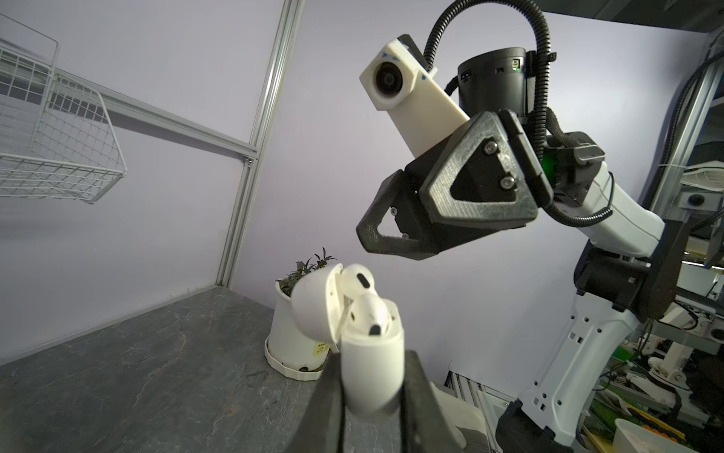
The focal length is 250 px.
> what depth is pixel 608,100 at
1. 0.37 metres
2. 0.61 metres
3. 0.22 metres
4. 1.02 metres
2.
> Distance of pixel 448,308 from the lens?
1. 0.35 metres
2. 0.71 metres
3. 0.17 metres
2.
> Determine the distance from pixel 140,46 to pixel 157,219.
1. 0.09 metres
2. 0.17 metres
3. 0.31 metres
3.
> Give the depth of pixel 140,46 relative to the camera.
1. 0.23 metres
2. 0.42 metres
2.
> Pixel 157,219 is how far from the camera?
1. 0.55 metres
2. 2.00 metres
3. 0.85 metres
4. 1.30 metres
1.
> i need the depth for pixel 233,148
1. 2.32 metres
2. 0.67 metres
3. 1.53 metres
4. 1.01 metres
2.
